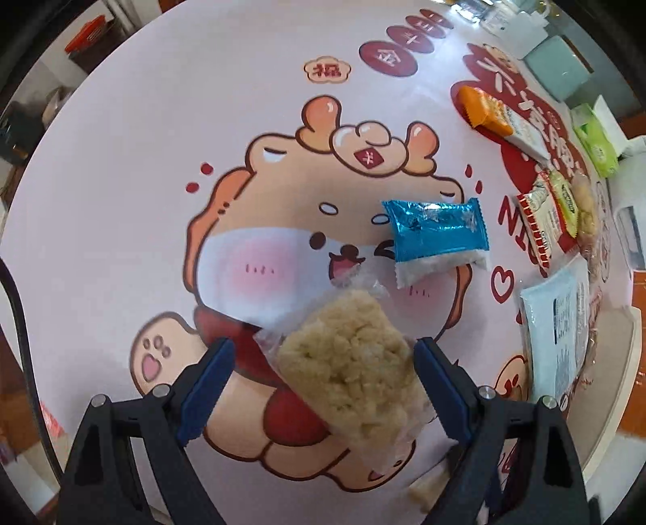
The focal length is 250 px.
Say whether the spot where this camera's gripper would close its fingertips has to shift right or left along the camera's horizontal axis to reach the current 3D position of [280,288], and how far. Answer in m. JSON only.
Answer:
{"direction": "left", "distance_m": 0.022}

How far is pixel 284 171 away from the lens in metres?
0.136

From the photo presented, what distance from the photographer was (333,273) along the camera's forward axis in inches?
5.39

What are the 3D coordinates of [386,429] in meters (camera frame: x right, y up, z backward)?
(0.034, -0.080, -0.107)

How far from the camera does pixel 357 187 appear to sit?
0.141 m

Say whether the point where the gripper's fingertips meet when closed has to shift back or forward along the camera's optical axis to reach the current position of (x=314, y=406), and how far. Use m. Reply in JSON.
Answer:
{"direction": "back", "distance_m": 0.019}

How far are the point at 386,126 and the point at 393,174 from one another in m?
0.039

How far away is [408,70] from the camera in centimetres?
15.4

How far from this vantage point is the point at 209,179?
130 millimetres

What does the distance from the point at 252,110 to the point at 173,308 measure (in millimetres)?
135

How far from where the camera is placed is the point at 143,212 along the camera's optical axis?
12.3cm

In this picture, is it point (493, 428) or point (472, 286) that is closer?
point (493, 428)

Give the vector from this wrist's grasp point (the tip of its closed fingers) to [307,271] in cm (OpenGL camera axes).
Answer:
(-0.7, 3.6, -0.5)

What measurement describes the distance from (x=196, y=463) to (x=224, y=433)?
4.3 centimetres

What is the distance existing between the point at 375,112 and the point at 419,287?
0.408ft

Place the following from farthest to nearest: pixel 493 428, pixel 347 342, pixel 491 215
1. pixel 491 215
2. pixel 347 342
3. pixel 493 428

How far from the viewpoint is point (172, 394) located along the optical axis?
0.218 feet

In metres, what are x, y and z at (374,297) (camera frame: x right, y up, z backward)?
(0.031, -0.013, -0.139)

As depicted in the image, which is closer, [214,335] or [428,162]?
[214,335]

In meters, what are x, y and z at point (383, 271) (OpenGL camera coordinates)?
(0.036, 0.001, -0.141)

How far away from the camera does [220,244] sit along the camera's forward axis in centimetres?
12.9

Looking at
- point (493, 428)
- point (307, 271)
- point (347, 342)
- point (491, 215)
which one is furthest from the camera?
point (491, 215)

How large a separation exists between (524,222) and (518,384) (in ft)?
0.474

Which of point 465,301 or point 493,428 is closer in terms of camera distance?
point 493,428

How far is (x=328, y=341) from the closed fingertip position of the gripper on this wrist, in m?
0.016

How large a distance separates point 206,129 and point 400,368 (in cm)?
18.3

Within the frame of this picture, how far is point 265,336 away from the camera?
0.131 m
